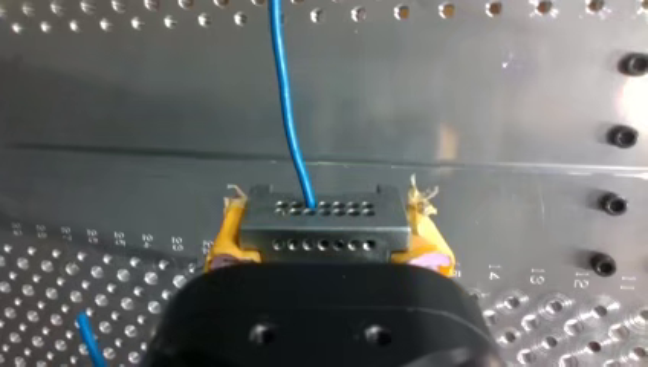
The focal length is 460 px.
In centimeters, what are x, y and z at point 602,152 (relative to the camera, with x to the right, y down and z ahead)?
(12.5, -1.7, 20.5)

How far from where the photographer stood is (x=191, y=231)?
271 mm

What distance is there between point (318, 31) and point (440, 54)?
0.196 feet

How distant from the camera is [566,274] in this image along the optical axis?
0.731ft

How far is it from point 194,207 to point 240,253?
0.501 feet

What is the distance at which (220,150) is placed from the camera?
25.3cm

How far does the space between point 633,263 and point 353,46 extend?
166 millimetres

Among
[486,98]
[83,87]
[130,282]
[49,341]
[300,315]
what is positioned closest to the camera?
[300,315]

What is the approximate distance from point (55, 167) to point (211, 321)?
255 millimetres

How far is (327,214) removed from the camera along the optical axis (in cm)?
12.4

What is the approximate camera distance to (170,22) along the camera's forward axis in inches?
9.52

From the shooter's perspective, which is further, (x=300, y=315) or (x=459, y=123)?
(x=459, y=123)

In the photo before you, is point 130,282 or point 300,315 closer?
point 300,315

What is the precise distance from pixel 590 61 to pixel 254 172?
6.62 inches

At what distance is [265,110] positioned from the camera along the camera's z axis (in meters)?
0.241

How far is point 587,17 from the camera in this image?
0.194 m

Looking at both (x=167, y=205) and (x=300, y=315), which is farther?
(x=167, y=205)

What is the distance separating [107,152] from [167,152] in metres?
0.040

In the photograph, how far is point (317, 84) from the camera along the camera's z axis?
0.230 m

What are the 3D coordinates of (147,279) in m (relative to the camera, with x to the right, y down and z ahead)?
(-0.110, 0.057, 0.290)

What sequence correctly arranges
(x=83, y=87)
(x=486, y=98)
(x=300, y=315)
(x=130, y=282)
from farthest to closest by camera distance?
(x=130, y=282) > (x=83, y=87) > (x=486, y=98) > (x=300, y=315)

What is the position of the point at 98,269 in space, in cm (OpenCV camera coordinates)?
(-14.6, 5.3, 30.0)

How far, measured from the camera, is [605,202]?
0.207 meters
